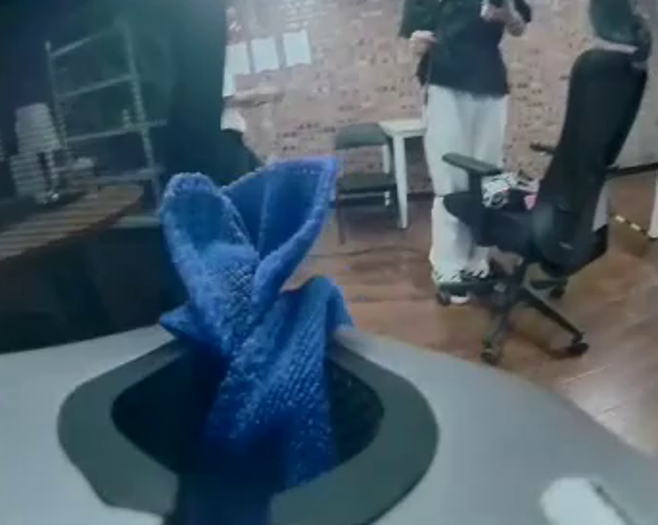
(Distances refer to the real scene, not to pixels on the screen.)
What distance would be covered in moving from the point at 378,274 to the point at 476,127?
35.41 inches

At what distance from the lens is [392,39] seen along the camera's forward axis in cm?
191.6

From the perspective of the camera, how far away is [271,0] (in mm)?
1697

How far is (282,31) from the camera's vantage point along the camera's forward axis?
184.3 cm

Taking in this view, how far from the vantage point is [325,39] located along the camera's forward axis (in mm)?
1898

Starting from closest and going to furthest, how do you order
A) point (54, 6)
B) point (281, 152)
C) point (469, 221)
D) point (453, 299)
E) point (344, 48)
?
1. point (54, 6)
2. point (469, 221)
3. point (453, 299)
4. point (344, 48)
5. point (281, 152)

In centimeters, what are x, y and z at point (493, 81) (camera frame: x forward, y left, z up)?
(98.0, -70.7, 66.2)

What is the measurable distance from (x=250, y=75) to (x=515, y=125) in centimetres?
240.1

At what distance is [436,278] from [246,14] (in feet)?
7.959

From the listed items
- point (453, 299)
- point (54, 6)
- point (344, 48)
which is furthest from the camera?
point (344, 48)

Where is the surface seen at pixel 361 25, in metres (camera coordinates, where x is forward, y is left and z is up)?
(1.852, -0.371, 1.851)

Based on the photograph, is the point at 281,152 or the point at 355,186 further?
the point at 281,152

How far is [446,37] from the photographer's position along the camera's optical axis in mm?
884

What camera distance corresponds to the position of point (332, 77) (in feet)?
6.782

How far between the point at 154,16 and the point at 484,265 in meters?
1.522

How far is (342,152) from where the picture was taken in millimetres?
2319

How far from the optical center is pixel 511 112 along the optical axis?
87.19 inches

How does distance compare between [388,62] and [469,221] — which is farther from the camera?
[388,62]

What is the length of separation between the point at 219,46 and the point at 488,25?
1.242 metres

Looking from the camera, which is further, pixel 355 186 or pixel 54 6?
pixel 355 186

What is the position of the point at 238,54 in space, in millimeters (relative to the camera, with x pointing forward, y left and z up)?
(1918, 705, 1740)

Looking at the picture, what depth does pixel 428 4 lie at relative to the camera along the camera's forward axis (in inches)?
33.01
